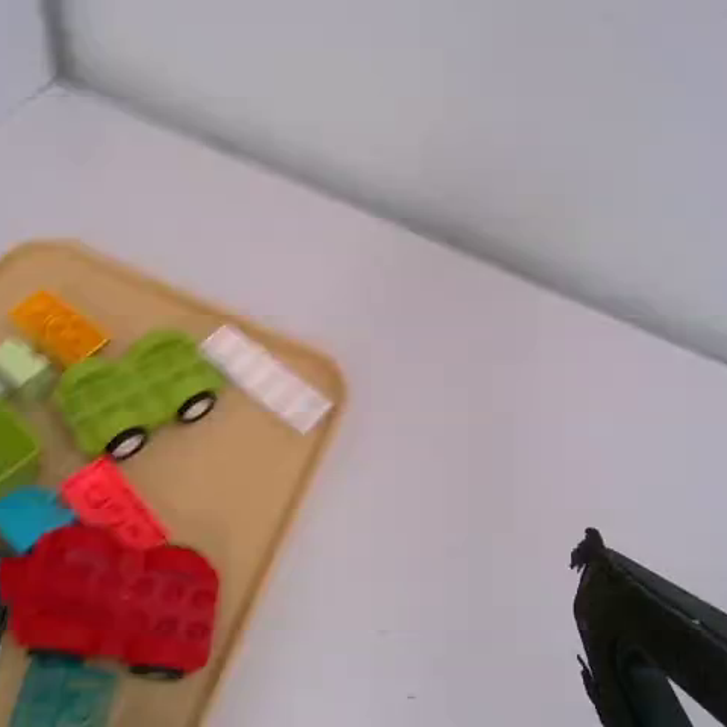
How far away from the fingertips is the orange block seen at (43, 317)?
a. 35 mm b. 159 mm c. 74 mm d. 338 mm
d
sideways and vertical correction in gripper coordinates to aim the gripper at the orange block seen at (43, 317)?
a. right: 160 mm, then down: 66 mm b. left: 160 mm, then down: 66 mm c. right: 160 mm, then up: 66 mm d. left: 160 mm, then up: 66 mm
b
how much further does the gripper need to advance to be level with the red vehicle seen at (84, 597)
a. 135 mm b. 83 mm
a
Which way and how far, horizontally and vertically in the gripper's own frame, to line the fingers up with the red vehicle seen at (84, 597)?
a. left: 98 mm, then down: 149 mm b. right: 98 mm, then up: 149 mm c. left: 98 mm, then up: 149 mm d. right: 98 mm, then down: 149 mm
a
